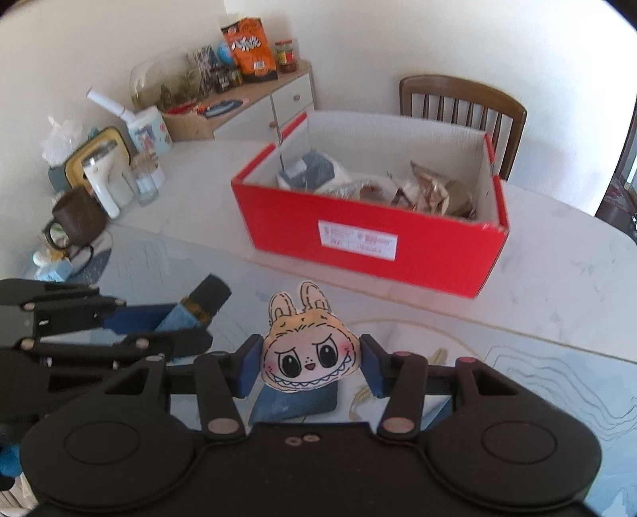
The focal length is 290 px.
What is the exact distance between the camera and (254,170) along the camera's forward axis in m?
0.325

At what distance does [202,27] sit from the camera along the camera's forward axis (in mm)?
790

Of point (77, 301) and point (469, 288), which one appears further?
point (469, 288)

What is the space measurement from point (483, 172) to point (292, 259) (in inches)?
10.94

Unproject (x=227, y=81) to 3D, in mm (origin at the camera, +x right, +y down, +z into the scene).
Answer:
(-301, -680, 875)

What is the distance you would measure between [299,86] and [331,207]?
0.910 m

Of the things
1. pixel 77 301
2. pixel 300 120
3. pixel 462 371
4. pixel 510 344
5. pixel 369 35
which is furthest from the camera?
pixel 369 35

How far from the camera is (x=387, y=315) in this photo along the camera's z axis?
297mm

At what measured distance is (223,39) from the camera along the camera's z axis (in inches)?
34.43

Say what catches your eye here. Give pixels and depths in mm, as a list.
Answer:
- table (557, 278): 285 mm
- bottle (198, 308): 157 mm
- flat plush toy (309, 351): 122 mm
- brown mug (78, 219): 423 mm
- sideboard (247, 103): 732 mm
- white jug (104, 179): 439 mm

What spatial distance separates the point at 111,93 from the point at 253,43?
1.620ft

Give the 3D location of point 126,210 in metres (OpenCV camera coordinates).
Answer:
(-0.380, -0.125, 0.516)

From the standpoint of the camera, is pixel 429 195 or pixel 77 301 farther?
pixel 429 195

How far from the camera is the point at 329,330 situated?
124mm

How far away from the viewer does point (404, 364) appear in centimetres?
8.7

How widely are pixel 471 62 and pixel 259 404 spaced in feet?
3.603

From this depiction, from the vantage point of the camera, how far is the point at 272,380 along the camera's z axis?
0.404ft

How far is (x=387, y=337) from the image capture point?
0.282m
